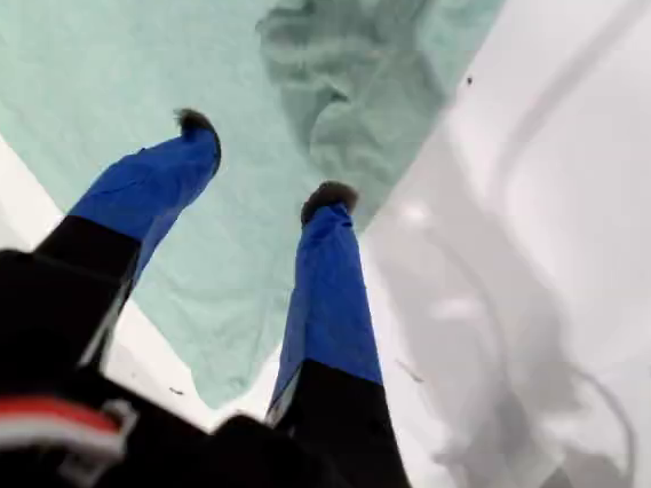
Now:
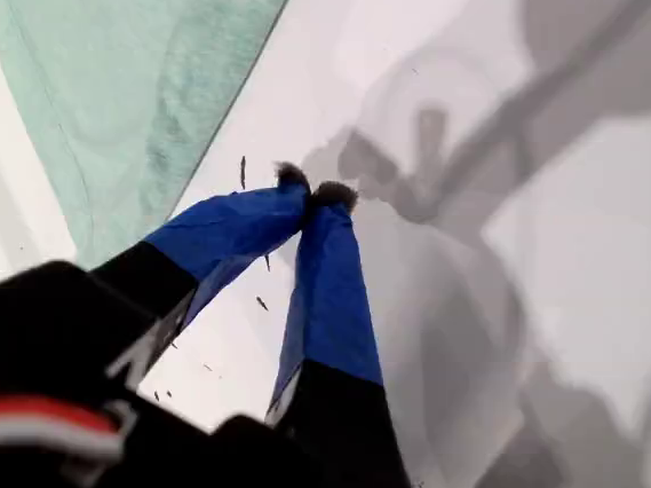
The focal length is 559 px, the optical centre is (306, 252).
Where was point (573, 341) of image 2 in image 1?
[605, 395]
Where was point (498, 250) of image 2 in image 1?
[555, 349]
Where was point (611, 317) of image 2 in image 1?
[626, 383]
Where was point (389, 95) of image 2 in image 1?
[476, 265]
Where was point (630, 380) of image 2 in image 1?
[639, 413]
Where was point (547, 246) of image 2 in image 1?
[586, 348]
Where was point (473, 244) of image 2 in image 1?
[538, 345]
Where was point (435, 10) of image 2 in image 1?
[507, 226]
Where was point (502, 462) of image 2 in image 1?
[564, 460]
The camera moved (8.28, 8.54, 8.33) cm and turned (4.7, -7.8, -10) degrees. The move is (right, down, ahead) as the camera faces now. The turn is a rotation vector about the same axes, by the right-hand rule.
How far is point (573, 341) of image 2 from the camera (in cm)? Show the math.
Match in image 1: (605, 395)
Lens distortion: small
Without the rotation = (605, 395) rotated by (-4.7, 7.8, 10) degrees = (684, 523)
Parallax in y = 523 - 341 = 182 px
Pixels from centre = 523 - 252 = 271 px
Depth = (focal length · move down - pixels from centre · move ahead) / parallax = (559 · 8.54 - 271 · 8.33) / 182 = (4773.86 - 2257.43) / 182 = 2516.43 / 182 = 13.8 cm
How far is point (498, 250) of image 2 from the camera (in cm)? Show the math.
Match in image 1: (555, 349)
Lens distortion: small
Without the rotation = (555, 349) rotated by (-4.7, 7.8, 10) degrees = (632, 459)
Parallax in y = 459 - 250 = 209 px
Pixels from centre = 459 - 252 = 207 px
Depth = (focal length · move down - pixels from centre · move ahead) / parallax = (559 · 8.54 - 207 · 8.33) / 209 = (4773.86 - 1724.31) / 209 = 3049.55 / 209 = 14.6 cm
